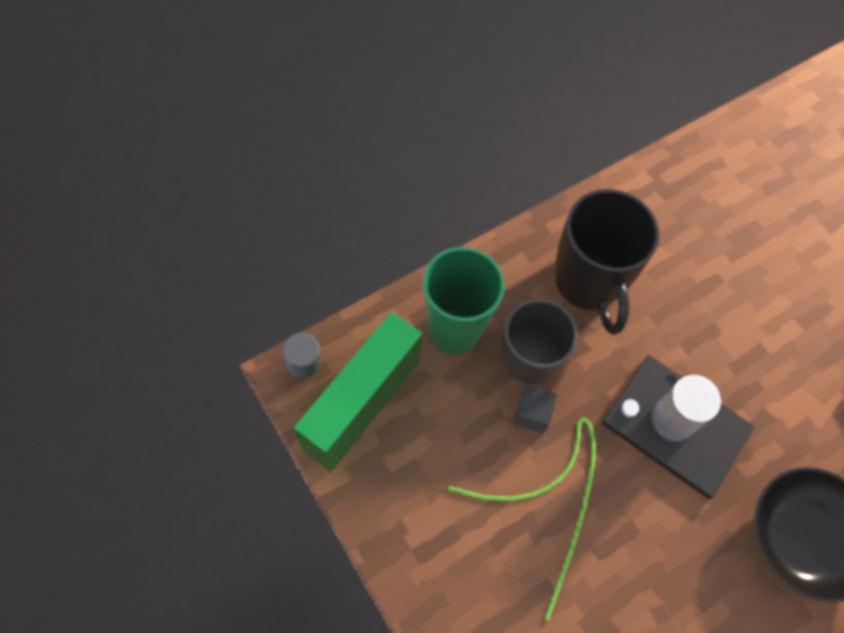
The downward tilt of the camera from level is 67 degrees.
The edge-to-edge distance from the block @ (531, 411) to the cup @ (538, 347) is 0.9 centimeters.
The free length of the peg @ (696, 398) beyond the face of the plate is 6.8 centimeters.
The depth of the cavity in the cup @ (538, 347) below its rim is 5.9 centimeters.
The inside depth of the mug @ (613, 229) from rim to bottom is 10.6 centimeters.
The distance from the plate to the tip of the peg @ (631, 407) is 0.7 centimeters.
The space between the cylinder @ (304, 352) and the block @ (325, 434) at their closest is 3.7 centimeters.
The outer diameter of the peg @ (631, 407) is 1.5 centimeters.
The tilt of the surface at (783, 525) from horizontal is 0 degrees.
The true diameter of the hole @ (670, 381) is 1.2 centimeters.
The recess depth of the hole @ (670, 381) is 0.3 centimeters.
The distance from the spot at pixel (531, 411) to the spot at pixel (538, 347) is 8.3 centimeters.
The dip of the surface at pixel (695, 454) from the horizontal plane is 0 degrees.
